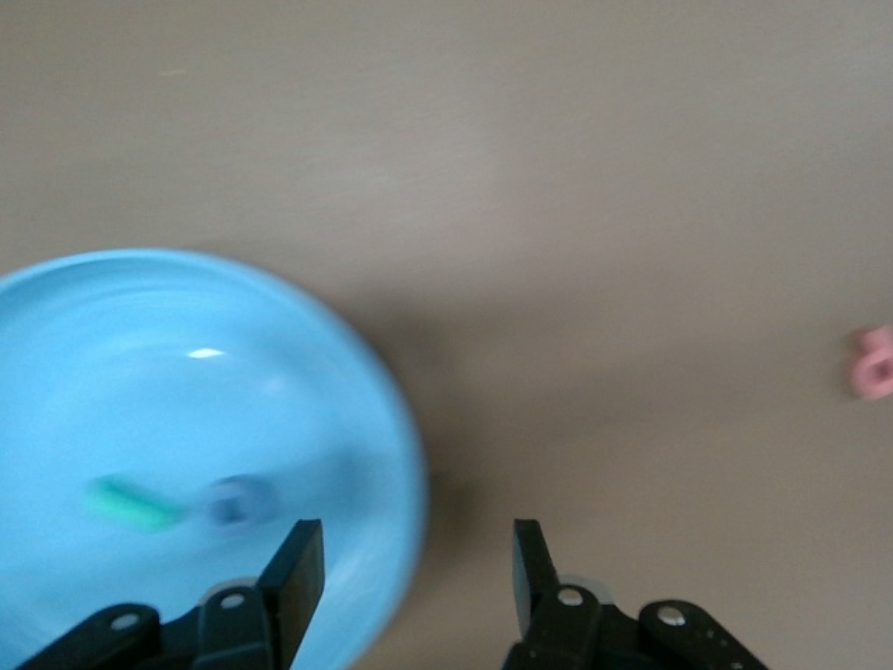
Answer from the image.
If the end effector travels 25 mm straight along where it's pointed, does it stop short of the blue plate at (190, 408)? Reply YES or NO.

YES

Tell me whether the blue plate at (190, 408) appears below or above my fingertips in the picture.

Above

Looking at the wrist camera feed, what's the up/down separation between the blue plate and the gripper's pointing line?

Up: 29 mm

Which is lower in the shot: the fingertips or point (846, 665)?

Point (846, 665)

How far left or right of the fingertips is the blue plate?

Left: 98 mm

